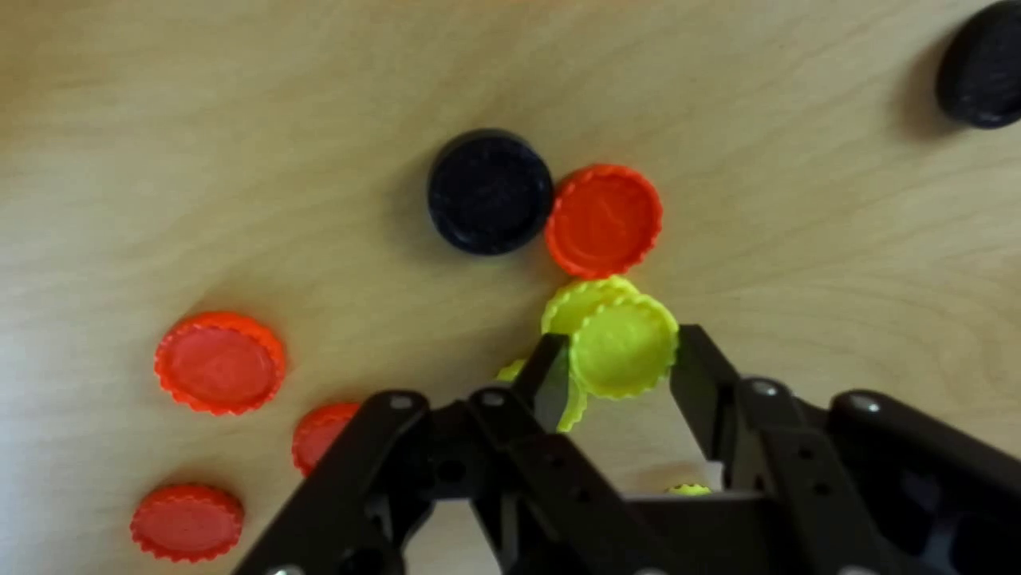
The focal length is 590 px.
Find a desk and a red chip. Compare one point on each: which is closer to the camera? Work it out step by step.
Desk: pixel (262, 160), depth ≈ 13.9 cm
Red chip: pixel (605, 222), depth ≈ 15.9 cm
Comparison: 13.9 < 15.9
Closer: desk
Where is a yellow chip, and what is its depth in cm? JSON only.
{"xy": [624, 349], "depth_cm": 17.0}
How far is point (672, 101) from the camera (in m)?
0.149
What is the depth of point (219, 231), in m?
0.146
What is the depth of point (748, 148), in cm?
16.0
